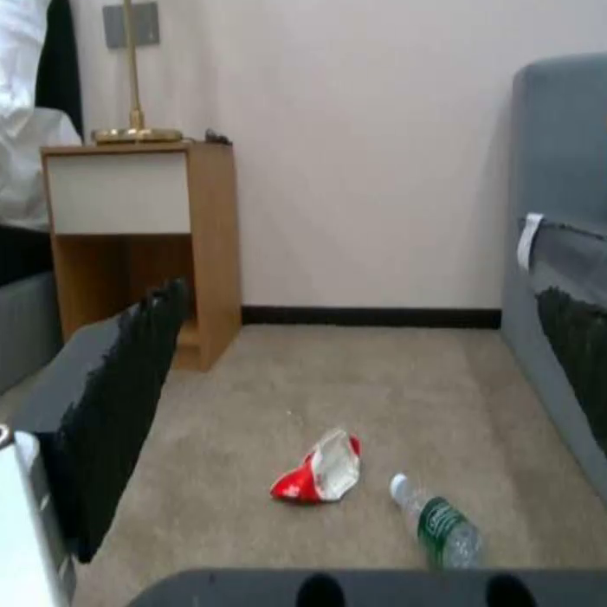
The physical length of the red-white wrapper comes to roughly 14.3 centimeters.
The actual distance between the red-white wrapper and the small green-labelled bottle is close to 21.3 centimeters.
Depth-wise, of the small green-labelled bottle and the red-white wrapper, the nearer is the small green-labelled bottle.
